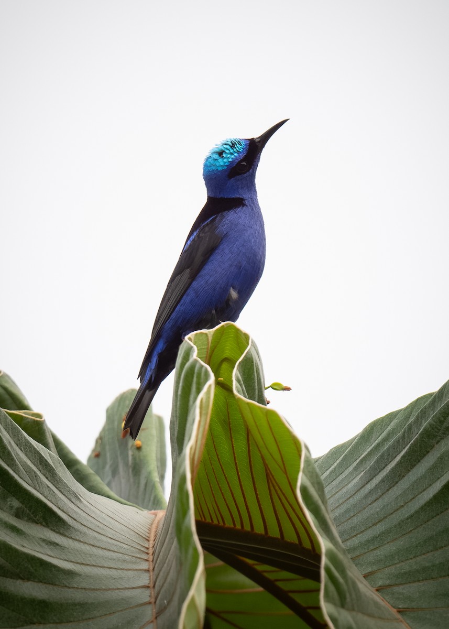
For the blue bird near 209,264, the width is 1.0in.
The estimated depth of the blue bird near 209,264 from the camera is 11.1in.
At its longest, the blue bird near 209,264 measures roughly 4.5in.
